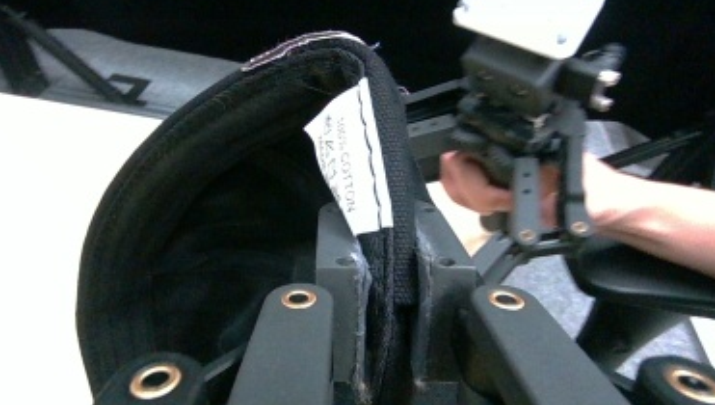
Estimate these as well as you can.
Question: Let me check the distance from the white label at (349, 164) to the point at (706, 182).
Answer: 1360 millimetres

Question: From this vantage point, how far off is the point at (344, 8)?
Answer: 1165 millimetres

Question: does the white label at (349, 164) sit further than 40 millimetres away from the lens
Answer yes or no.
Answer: yes

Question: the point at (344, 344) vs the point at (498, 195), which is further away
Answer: the point at (498, 195)

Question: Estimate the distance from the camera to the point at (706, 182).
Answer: 1112 millimetres

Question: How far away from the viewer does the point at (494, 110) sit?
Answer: 218 millimetres

